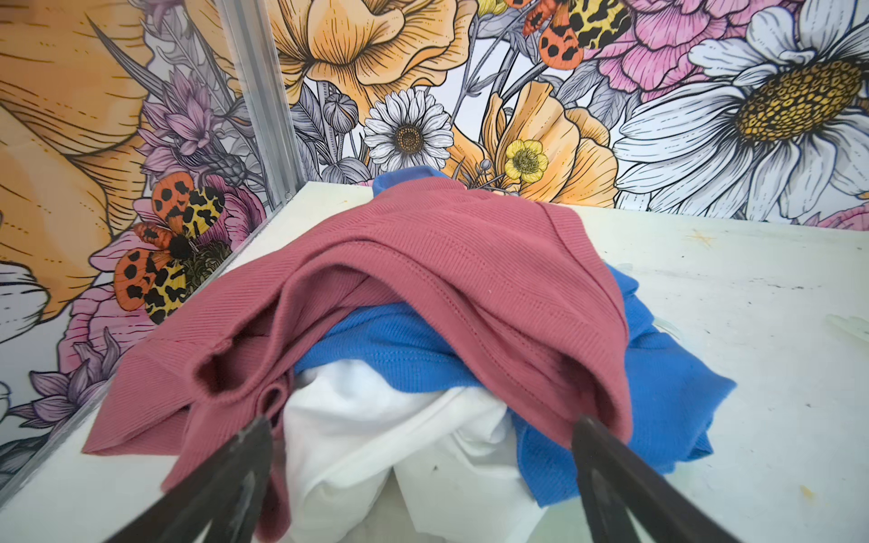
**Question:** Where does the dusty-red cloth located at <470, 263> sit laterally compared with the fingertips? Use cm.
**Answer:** Right 2 centimeters.

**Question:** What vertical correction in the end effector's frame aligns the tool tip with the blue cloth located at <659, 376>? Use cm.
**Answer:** Down 4 centimeters.

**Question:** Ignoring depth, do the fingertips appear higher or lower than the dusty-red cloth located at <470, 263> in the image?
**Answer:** Lower.

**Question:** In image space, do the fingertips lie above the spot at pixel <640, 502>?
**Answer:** Yes.

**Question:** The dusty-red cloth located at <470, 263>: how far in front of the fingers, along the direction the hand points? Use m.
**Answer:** 0.06 meters.

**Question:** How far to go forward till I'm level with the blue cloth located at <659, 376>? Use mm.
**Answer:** 57 millimeters.

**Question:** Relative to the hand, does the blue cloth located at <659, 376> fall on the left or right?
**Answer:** Right.

